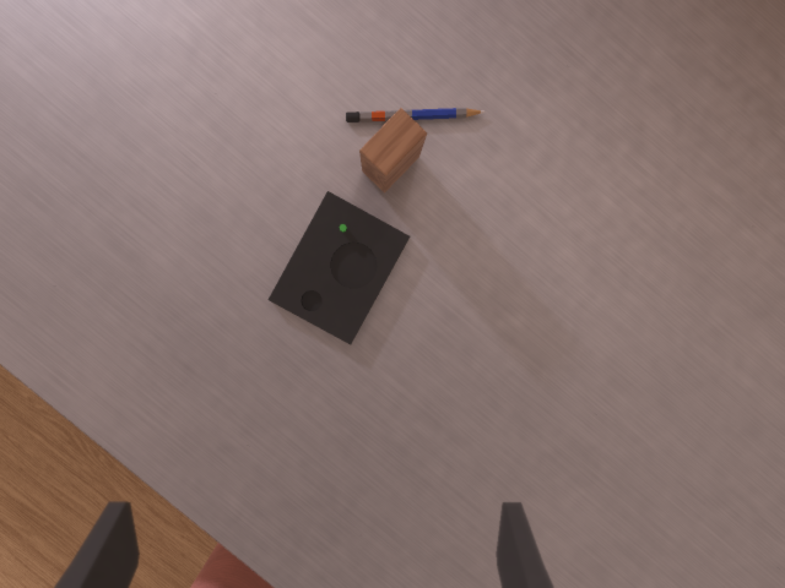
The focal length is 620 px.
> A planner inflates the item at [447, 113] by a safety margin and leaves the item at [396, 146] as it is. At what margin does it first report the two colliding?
About 0.5 inches.
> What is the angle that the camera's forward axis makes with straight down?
About 2°.
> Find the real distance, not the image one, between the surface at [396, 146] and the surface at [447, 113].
About 4.0 inches.
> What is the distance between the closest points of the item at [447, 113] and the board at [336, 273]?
About 2.4 inches.
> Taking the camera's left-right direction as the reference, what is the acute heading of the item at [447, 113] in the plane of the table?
About 3°.
